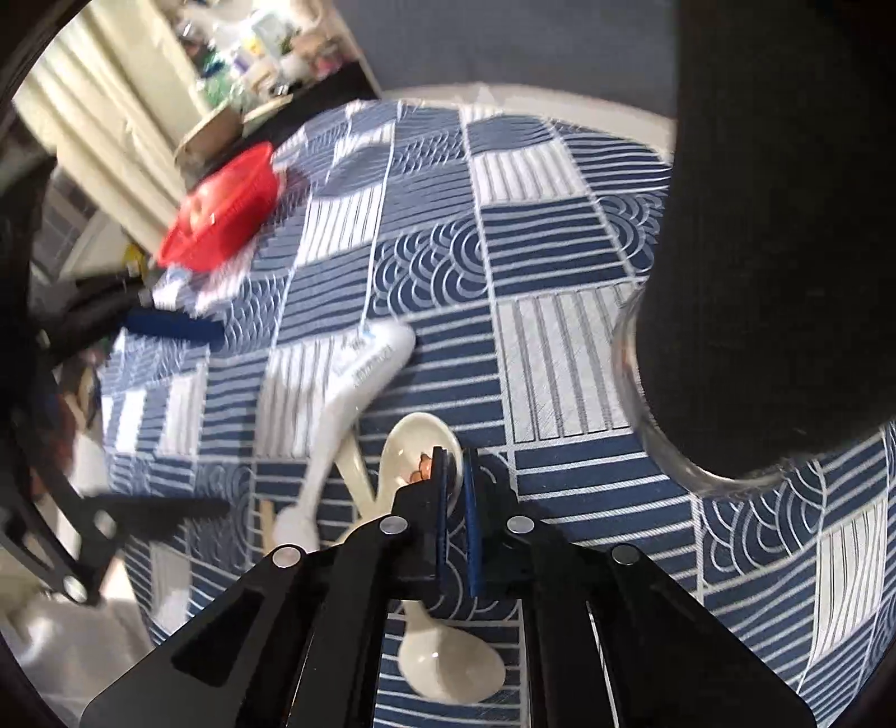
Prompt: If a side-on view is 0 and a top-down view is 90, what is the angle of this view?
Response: ~59°

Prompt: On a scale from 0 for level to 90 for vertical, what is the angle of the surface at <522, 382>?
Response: ~0°

